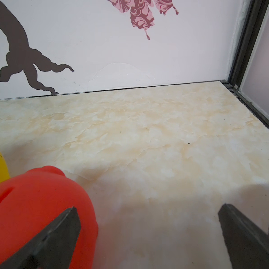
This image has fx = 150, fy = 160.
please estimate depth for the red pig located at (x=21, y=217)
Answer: 3.7 in
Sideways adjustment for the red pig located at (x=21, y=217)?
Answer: left: 3.2 in
